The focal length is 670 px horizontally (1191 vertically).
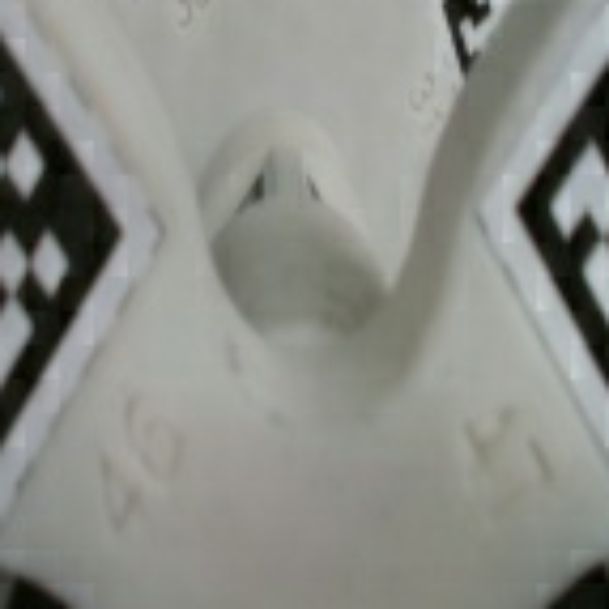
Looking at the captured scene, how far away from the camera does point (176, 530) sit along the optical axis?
0.059m

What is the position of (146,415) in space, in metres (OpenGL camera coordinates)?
(-0.013, -0.005, -0.057)

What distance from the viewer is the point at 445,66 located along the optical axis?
0.553ft

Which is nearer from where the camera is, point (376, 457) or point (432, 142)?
point (376, 457)

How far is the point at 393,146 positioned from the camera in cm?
17.1

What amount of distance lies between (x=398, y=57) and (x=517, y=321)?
115mm

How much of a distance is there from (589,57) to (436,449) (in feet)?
0.071

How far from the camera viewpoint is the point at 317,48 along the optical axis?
16.5 centimetres

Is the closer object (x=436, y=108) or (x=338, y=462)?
(x=338, y=462)

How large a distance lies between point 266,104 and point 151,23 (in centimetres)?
3.0

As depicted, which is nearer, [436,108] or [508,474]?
[508,474]

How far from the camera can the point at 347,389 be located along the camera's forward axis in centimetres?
6.2

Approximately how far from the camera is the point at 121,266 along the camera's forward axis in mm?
54

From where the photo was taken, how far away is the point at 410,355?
2.32 inches

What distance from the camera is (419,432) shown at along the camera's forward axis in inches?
2.32

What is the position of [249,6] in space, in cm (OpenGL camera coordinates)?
(-1.3, 4.1, -16.2)

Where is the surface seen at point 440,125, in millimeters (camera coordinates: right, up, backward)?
(35, 26, -171)

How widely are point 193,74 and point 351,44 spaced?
0.039 metres

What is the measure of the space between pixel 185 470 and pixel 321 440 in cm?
1.2

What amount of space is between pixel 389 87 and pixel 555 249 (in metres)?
0.116

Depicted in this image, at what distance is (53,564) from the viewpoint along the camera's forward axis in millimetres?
59
